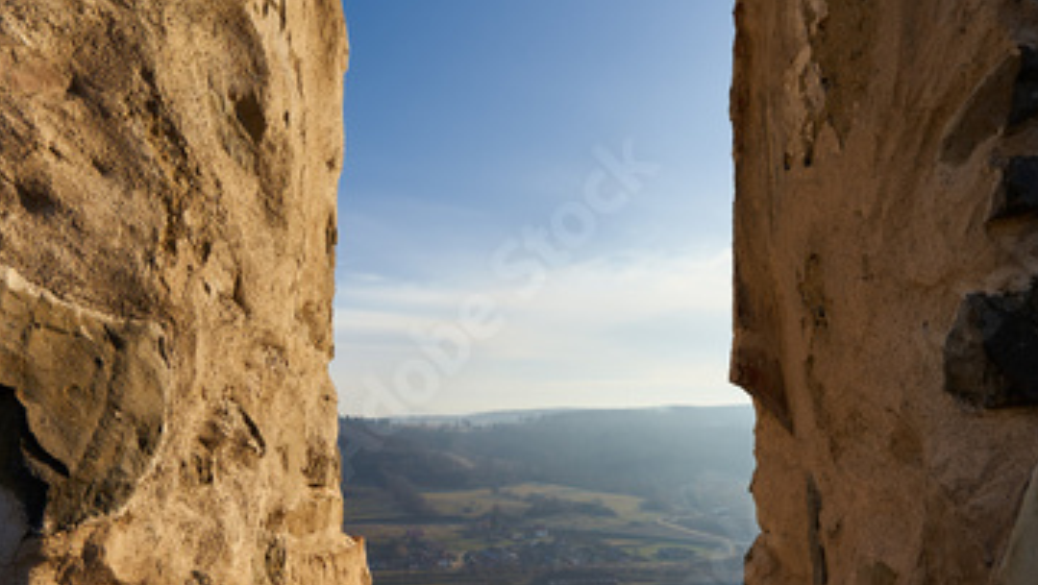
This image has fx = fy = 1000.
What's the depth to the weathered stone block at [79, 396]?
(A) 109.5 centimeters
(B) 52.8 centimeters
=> A
